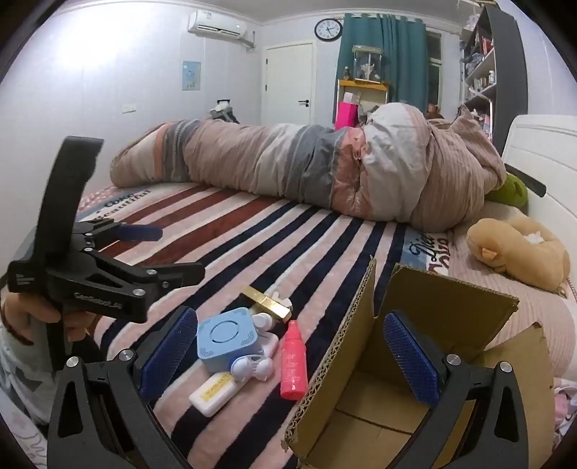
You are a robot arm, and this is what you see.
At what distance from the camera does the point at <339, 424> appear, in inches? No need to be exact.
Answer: 7 inches
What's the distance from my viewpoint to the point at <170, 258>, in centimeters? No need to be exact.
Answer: 43 centimeters
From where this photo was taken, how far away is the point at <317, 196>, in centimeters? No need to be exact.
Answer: 64 centimeters
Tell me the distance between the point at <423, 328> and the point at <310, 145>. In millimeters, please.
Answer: 572 millimeters
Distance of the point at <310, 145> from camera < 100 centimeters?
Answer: yes
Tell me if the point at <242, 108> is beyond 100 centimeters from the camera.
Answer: yes
